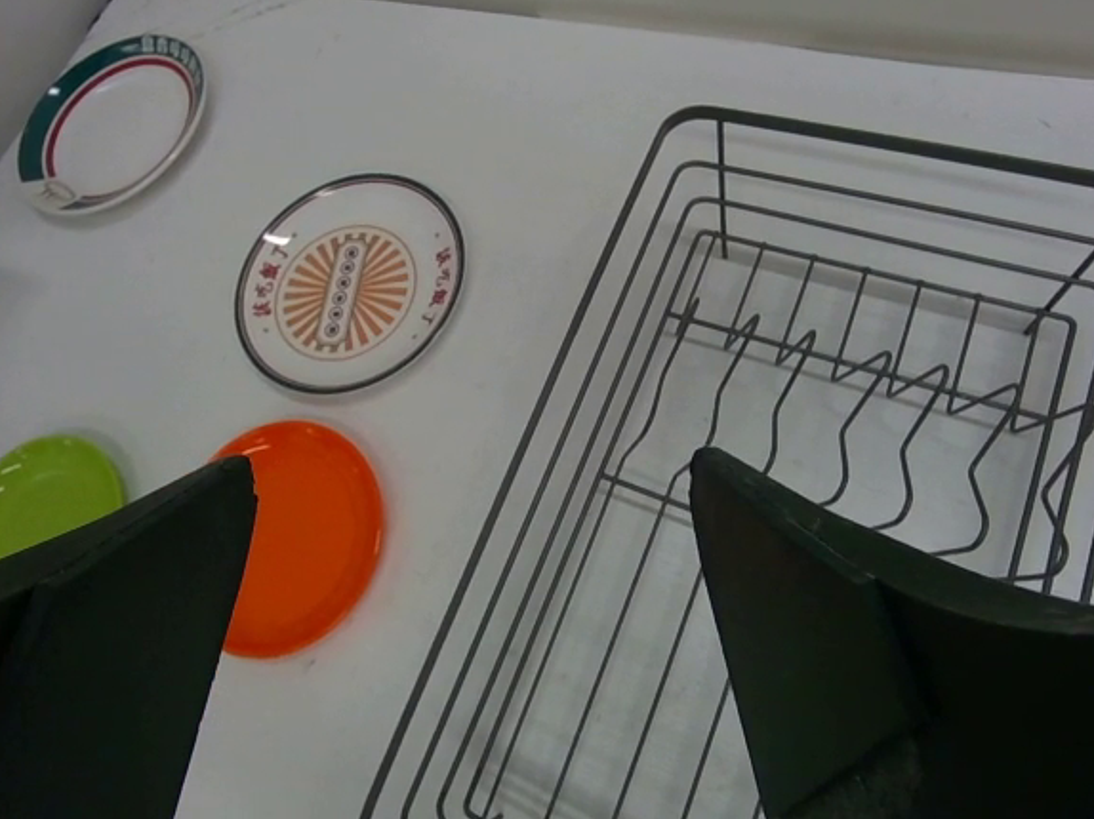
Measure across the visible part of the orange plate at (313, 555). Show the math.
True size ~ 14.4 cm
Opposite edges: (296, 421), (307, 643)
Size in pixels = sqrt((307 - 296)**2 + (643 - 421)**2) = 222 px
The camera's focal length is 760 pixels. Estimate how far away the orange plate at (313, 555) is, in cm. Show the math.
Depth = focal length * true size / size in pixels = 760 * 14.4 / 222 = 49.3 cm
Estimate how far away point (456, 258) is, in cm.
53.8
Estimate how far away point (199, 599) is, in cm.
12.1
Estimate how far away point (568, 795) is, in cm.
39.4
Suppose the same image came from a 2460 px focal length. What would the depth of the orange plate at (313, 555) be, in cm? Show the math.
Depth = focal length * true size / size in pixels = 2460 * 14.4 / 222 = 159.6 cm
